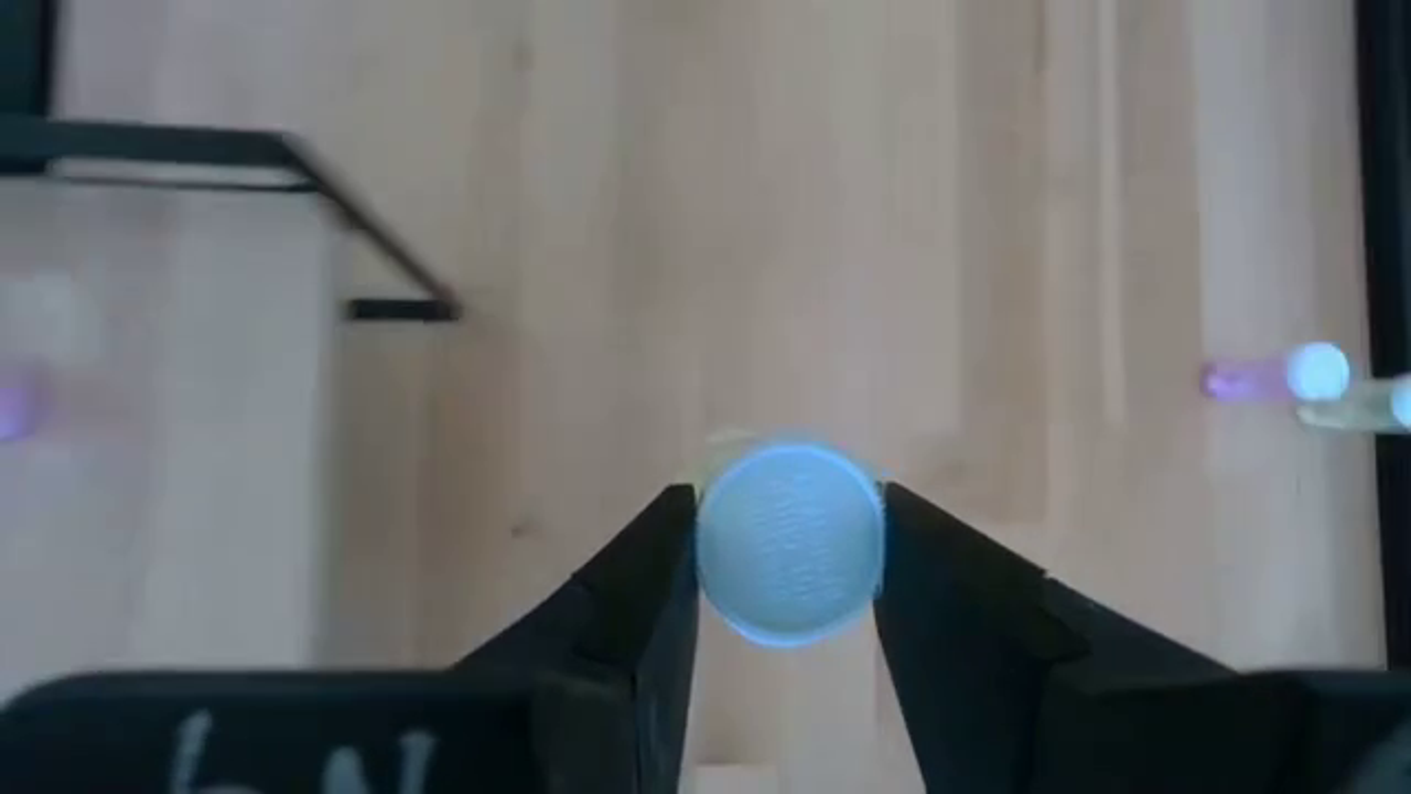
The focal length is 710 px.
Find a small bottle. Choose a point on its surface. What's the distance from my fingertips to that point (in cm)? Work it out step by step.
Where the fingertips would meet: at (771, 510), depth: about 10.9 cm
Small bottle: at (792, 543), depth: about 8.9 cm
Ahead = object depth - fingertip depth = 8.9 - 10.9 = -2.0 cm
Right of the fingertips: about 0.1 cm
Down from the fingertips: about 0.1 cm
Straight-line distance = sqrt(ahead^2 + right^2 + down^2) = sqrt((-2.0)^2 + 0.1^2 + 0.1^2) = 2.0 cm
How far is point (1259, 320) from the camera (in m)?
0.400
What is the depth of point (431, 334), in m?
0.365
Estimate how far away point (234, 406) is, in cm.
21.5
